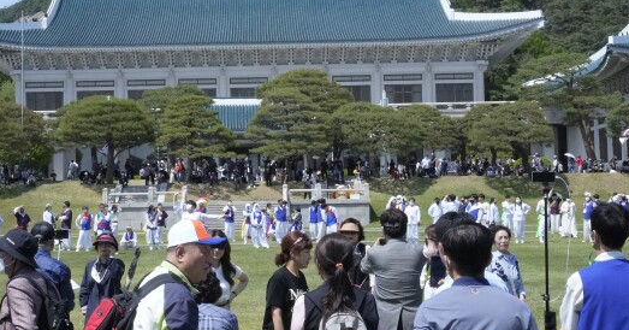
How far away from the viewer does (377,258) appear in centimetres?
691

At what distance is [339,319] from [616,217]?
1.41m

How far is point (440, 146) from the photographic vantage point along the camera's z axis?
4415 centimetres

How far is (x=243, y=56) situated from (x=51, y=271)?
146 feet

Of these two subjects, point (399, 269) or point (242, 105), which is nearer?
point (399, 269)

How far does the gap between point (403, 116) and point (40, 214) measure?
15521mm

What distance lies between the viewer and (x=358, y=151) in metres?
44.3

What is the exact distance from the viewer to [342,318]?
4.80 metres

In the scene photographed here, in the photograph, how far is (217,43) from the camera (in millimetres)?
49762

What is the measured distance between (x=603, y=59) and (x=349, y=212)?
19.1 meters

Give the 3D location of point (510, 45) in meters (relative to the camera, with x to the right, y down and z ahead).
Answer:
(10.04, -6.18, 51.78)

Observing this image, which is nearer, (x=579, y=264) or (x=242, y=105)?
(x=579, y=264)

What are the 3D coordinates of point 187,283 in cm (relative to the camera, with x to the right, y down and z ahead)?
(-61, 57, 472)

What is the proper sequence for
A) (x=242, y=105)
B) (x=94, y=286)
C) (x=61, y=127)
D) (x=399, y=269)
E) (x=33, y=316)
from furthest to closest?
(x=242, y=105)
(x=61, y=127)
(x=94, y=286)
(x=399, y=269)
(x=33, y=316)

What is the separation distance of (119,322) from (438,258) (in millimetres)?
3797

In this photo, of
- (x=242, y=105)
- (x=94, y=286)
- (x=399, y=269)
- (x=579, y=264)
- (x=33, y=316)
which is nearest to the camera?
(x=33, y=316)

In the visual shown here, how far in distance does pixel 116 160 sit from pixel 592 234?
1719 inches

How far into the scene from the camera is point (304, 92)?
42.7m

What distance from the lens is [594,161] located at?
44.4 meters

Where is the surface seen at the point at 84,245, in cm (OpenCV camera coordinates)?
(-669, 233, 2842)

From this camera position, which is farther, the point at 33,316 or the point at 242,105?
the point at 242,105

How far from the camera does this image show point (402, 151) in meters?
42.4

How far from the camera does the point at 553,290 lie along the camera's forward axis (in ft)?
53.8
